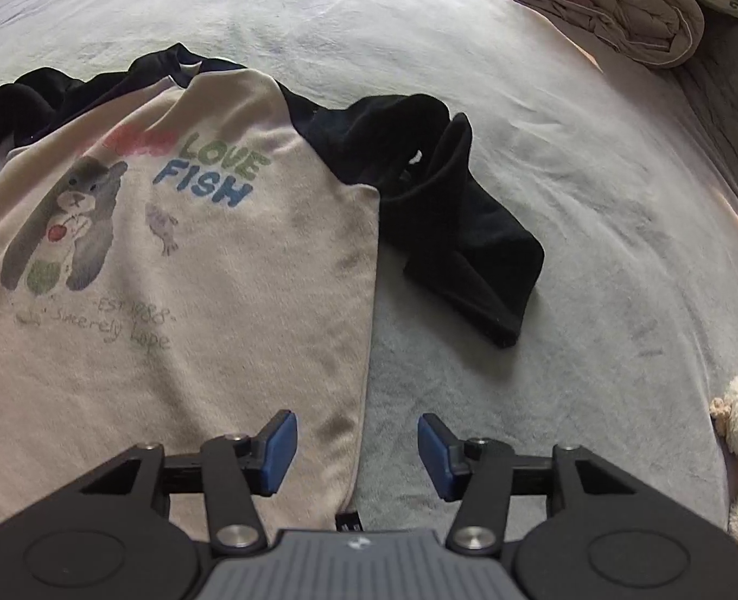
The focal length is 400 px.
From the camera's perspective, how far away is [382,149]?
0.283 meters

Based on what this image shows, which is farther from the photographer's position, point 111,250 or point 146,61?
point 146,61

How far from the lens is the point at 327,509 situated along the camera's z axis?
193mm

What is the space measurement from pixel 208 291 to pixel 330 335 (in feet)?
0.269

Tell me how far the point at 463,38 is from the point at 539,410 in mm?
510

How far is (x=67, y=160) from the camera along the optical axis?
0.269m

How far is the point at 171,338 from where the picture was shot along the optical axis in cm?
21.9

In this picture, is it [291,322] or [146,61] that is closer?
[291,322]

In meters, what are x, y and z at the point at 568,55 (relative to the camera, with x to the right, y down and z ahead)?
(0.354, -0.436, 0.553)

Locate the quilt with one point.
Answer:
(619, 11)

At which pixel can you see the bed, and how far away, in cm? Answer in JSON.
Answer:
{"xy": [543, 98], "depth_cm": 43.8}

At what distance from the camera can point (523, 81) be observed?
0.449 m

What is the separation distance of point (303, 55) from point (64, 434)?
429mm

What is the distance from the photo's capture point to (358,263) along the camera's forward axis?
267 millimetres

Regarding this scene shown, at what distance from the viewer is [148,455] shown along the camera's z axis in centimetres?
7.7

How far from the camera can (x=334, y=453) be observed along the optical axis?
8.25 inches

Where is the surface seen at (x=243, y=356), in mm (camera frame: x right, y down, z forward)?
(-73, 32, 225)

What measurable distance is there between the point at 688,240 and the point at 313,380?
451 millimetres

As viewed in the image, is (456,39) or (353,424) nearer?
(353,424)
